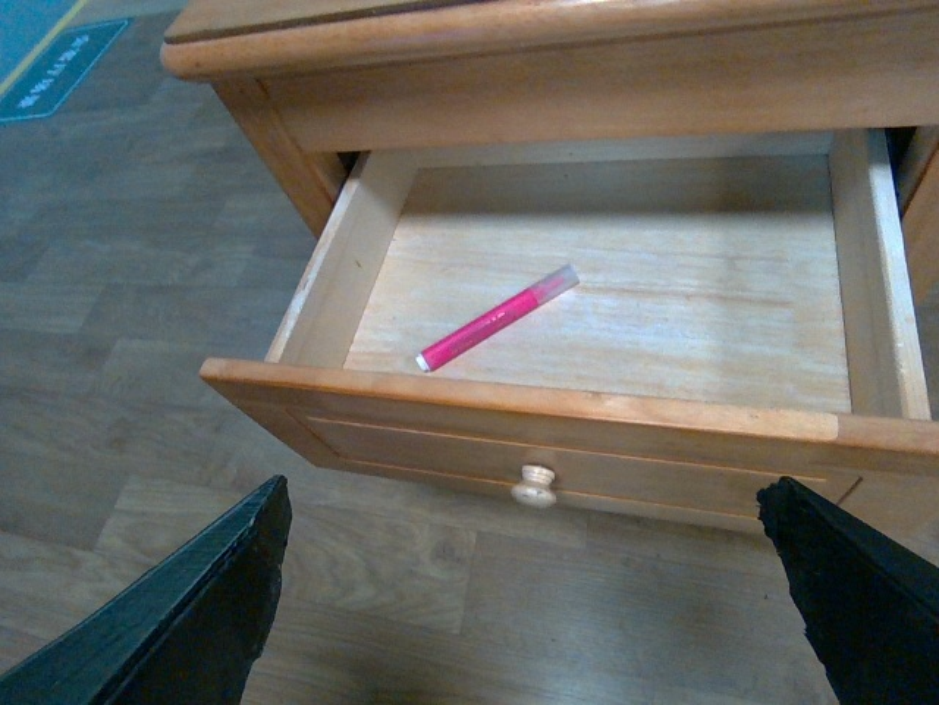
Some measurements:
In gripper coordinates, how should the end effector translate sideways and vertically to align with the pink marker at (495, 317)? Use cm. Right by 0.8 centimetres; down by 10.9 centimetres
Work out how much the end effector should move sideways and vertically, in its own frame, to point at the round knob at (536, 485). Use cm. Right by 2.7 centimetres; down by 14.5 centimetres
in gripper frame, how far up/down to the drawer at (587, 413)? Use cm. Down by 7.8 centimetres
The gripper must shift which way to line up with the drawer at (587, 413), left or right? Right
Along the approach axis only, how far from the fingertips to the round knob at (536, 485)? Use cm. 16.2 centimetres
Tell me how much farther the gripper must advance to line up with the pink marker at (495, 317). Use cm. 29.1 centimetres
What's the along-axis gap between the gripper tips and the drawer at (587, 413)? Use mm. 134 millimetres
